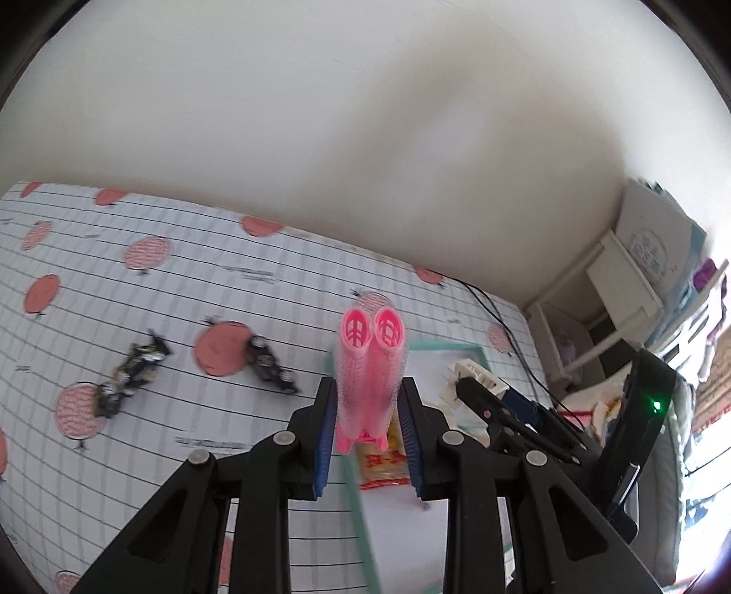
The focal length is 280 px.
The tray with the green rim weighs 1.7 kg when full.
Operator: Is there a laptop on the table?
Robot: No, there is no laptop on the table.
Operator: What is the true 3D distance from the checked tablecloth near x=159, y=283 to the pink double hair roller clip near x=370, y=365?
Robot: 0.307 m
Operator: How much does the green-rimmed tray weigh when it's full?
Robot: It weighs 1.7 kg when full.
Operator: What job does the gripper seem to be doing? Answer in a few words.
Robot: Putting small items into a tray.
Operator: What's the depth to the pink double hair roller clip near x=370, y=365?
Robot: 0.102 m
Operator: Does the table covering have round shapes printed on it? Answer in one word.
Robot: Yes
